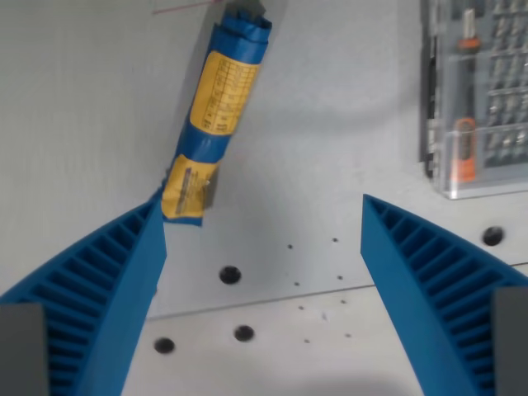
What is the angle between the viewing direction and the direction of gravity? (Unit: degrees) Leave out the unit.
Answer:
26
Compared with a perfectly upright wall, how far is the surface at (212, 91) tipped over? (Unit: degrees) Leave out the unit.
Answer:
65
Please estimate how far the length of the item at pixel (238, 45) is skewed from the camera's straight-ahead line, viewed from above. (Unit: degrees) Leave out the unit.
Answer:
23
